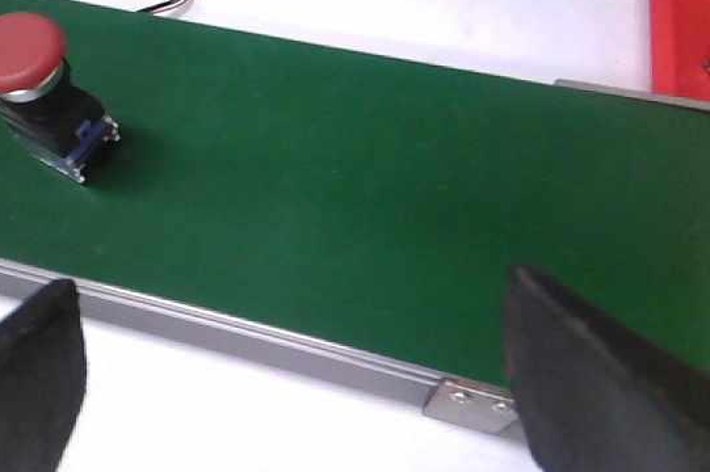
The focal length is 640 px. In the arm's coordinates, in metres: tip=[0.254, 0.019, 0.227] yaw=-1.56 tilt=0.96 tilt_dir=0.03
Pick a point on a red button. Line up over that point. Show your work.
Red button: pixel (11, 54)
Where the gripper would land: (314, 458)
Gap right in the image ~ -0.104 m
Gap up in the image ~ 0.119 m
Image right, in the arm's axes = (cos(yaw), sin(yaw)) = (cos(-1.56), sin(-1.56)) = (0.011, -1.000)
Image up, in the arm's axes = (-sin(yaw), cos(yaw)) = (1.000, 0.011)
Move = gap right * image right + gap up * image up = -0.104 * (0.011, -1.000) + 0.119 * (1.000, 0.011) = (0.118, 0.105) m
Target = tip + move = (0.254, 0.019) + (0.118, 0.105) = (0.372, 0.124) m
Distance to move = sqrt(0.118**2 + 0.105**2) = 0.158 m
Lined up before moving (within 0.02 m)? 0.158 >= 0.02, so no
